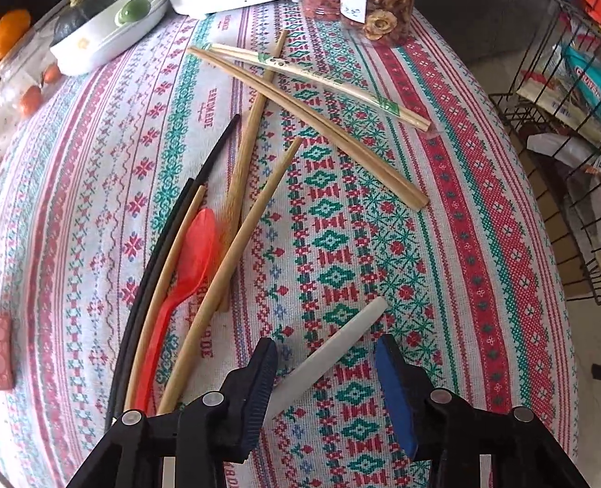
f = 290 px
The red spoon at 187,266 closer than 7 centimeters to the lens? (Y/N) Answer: N
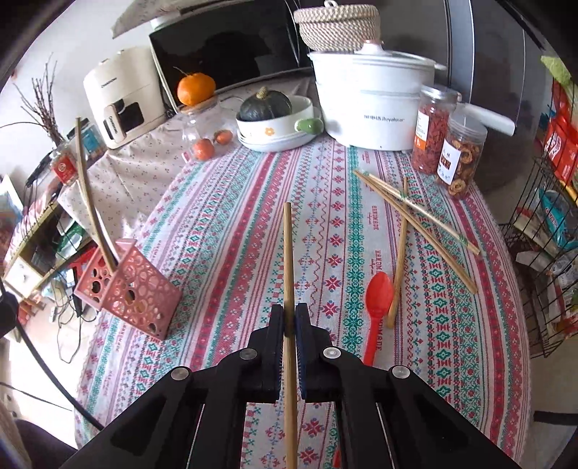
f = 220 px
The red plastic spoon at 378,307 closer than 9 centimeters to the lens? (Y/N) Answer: N
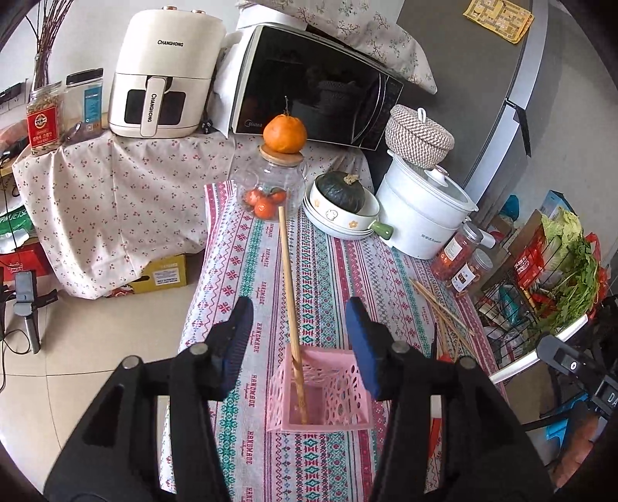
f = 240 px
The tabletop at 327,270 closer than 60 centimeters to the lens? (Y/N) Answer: Y
